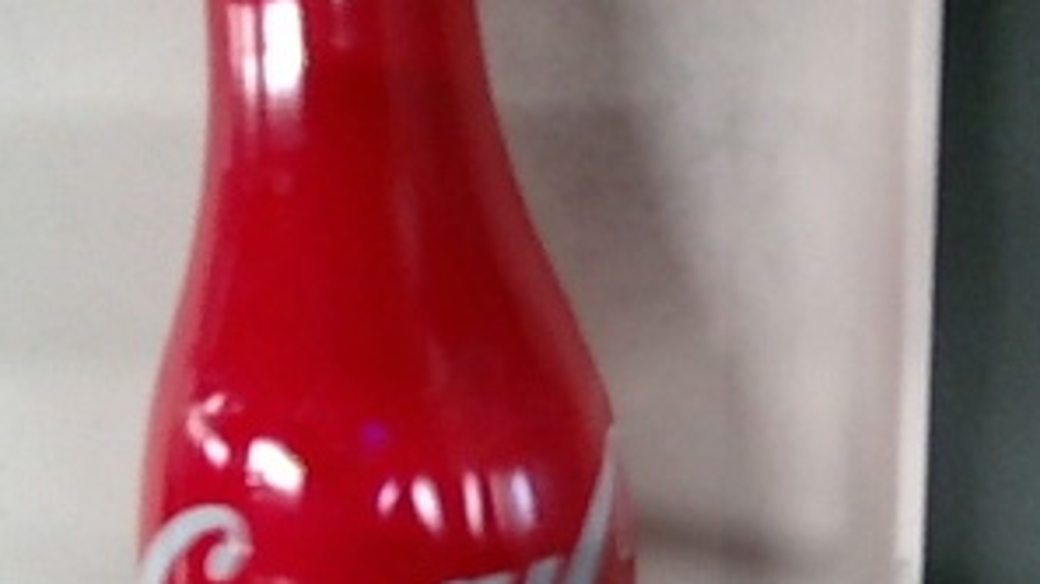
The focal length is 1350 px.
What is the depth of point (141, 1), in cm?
17.5
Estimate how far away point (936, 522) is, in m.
0.17
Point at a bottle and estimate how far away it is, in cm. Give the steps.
Pixel: (386, 519)
Edges: (151, 415), (602, 392)
Size in the image = √((602 - 151)² + (415 - 392)²) = 452 px
Actual size ≈ 4.5 cm
Distance from the camera = focal length × actual size / size in the image = 1350 × 4.5 / 452 = 13.4 cm
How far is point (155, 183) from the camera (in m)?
0.18
